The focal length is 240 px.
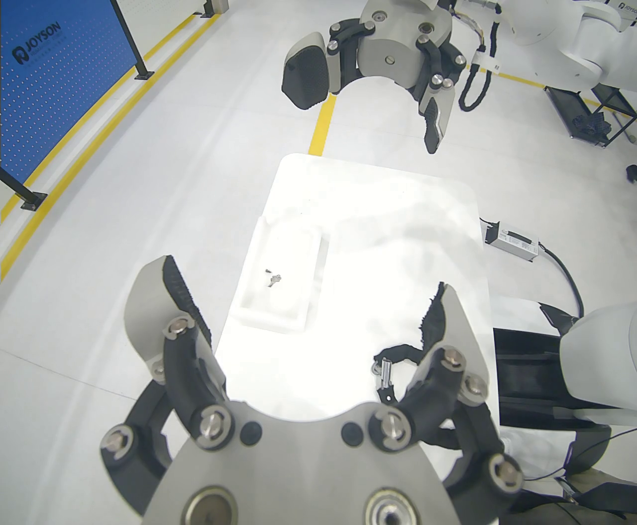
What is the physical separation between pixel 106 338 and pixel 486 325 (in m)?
1.501

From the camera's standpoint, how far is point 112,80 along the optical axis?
1.781 meters

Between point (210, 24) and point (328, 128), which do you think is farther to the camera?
point (210, 24)

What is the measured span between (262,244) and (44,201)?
1.864m

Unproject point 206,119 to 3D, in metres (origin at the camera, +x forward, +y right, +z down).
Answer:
(1.810, -0.766, -1.147)

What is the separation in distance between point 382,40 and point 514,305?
3.386ft

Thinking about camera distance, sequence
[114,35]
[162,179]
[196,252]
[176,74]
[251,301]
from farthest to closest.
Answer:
[176,74]
[114,35]
[162,179]
[196,252]
[251,301]

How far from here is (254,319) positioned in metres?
0.495

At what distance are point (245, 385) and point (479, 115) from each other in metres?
2.629

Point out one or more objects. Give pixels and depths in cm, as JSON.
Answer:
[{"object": "tray", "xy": [271, 323], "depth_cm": 49.1}, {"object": "grey power box", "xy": [512, 242], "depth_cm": 130.0}, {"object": "key", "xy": [273, 279], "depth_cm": 55.6}, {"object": "lock", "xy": [398, 355], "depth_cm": 48.9}]

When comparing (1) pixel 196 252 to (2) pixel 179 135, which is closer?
(1) pixel 196 252

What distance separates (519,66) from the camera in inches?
91.23

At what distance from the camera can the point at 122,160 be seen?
1.609m

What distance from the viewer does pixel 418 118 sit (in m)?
1.860

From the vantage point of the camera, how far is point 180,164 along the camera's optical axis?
1597 mm

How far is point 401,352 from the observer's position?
491 mm

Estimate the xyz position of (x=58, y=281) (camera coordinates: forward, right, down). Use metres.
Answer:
(1.217, -1.338, 0.083)

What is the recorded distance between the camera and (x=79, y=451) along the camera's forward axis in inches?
35.16
